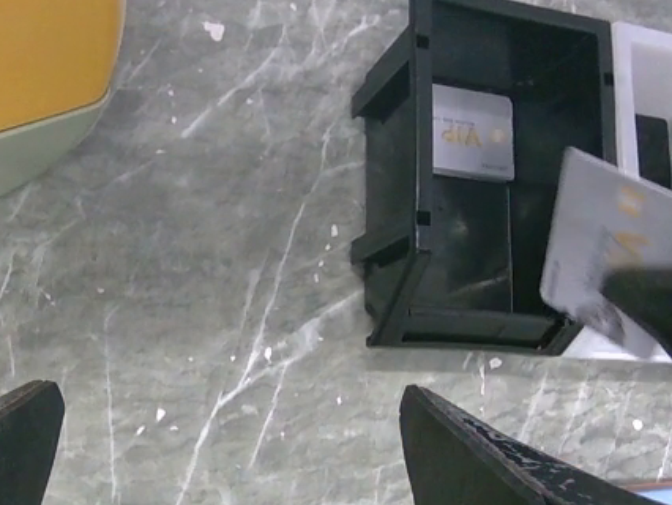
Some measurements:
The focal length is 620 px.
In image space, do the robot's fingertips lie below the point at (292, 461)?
no
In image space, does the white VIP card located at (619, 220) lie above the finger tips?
yes
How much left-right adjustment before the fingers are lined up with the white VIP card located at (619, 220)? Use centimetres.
right: 13.0 centimetres
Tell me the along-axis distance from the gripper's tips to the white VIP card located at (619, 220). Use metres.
0.092 metres
